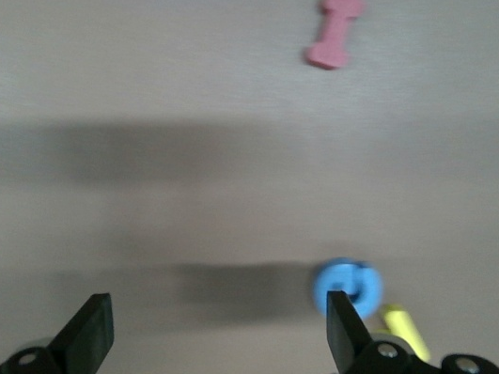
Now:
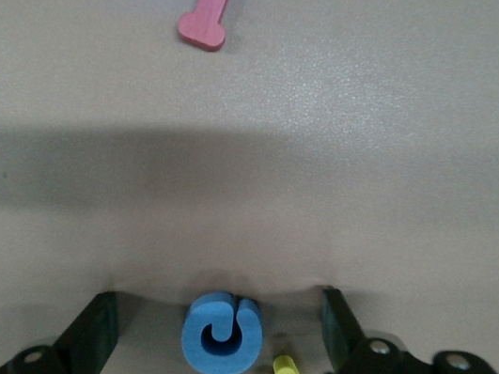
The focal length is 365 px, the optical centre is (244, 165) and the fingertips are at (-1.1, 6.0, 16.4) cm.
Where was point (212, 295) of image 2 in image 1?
[337, 261]
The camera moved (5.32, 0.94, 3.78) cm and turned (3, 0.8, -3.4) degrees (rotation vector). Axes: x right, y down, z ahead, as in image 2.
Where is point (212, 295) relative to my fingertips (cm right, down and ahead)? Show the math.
In image 1: (337, 261)
Lens distortion: small
With the camera's turn undone = (337, 261) rotated by (-3, -0.8, 3.4) degrees = (327, 287)
Disparity in x = 327 − 212 = 115 px
Pixels from centre = 327 − 244 = 83 px
Depth = (focal length × move right − pixels from centre × move ahead) ÷ disparity = (365 × 5.32 − 83 × 3.78) ÷ 115 = (1941.8 − 313.74) ÷ 115 = 1628.06 ÷ 115 = 14.2 cm
Right of the camera = (x − centre x) × depth ÷ focal length = (212 − 244) × 14.2 ÷ 365 = -1.2 cm
Down from the camera = (y − centre y) × depth ÷ focal length = (295 − 165) × 14.2 ÷ 365 = 5.1 cm
From the fingertips = (right, down, depth) − fingertips = (-1.2, 5.1, 14.2) − (-1.1, 6.0, 16.4) = (-0.1, -0.9, -2.2) cm
Between the fingers? maybe
